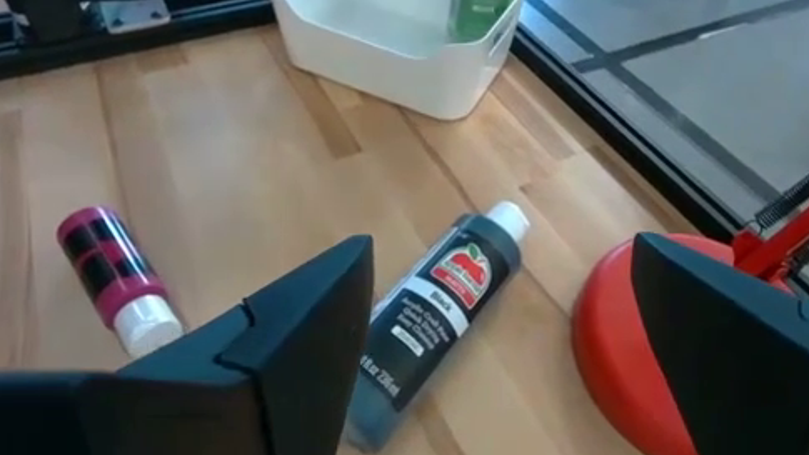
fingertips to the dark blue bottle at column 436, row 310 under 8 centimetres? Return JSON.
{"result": false}
